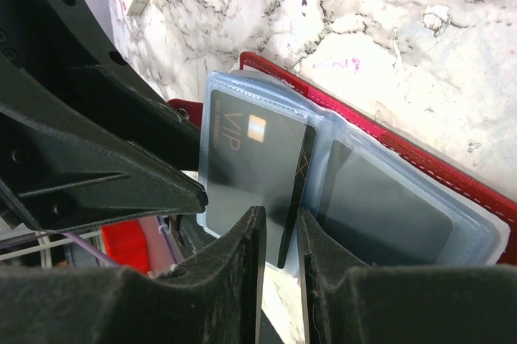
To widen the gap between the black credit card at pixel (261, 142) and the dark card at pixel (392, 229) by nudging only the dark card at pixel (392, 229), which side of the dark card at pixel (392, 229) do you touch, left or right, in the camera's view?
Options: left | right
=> left
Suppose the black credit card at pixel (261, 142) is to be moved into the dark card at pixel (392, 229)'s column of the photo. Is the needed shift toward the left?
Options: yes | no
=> no
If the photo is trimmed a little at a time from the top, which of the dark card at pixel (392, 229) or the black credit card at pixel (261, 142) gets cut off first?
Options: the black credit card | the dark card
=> the black credit card
